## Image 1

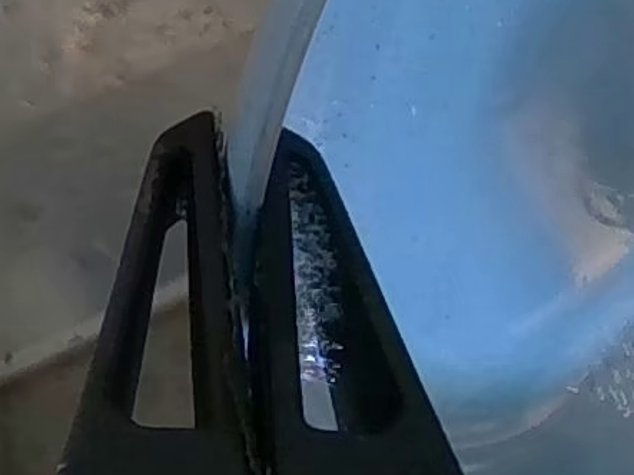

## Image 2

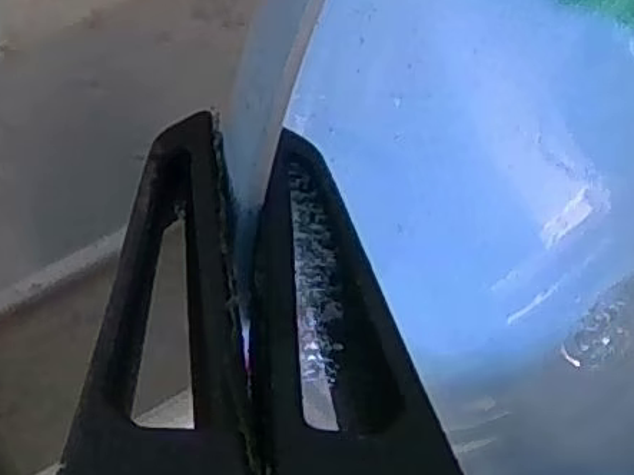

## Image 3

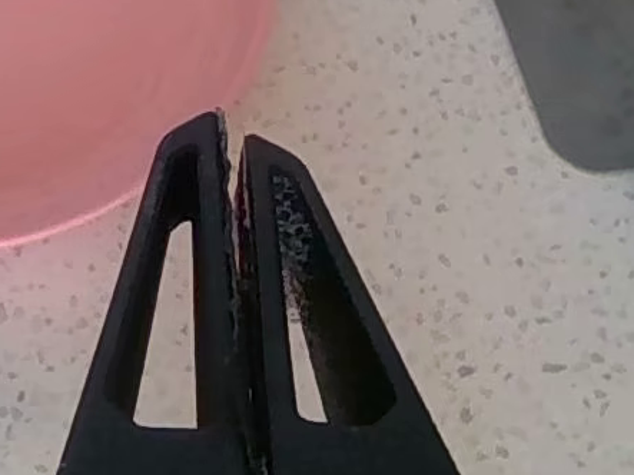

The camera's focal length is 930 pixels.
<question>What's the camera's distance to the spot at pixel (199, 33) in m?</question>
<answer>0.320 metres</answer>
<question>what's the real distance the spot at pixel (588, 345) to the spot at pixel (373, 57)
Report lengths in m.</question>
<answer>0.118 metres</answer>
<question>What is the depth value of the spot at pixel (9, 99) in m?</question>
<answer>0.301 metres</answer>
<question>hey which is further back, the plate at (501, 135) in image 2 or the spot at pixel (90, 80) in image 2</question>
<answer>the spot at pixel (90, 80) in image 2</answer>
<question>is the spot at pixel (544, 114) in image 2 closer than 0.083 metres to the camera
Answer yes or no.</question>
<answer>no</answer>
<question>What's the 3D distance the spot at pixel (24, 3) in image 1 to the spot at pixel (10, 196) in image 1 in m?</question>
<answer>0.103 metres</answer>
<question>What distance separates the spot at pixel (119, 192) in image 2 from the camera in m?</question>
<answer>0.486 metres</answer>
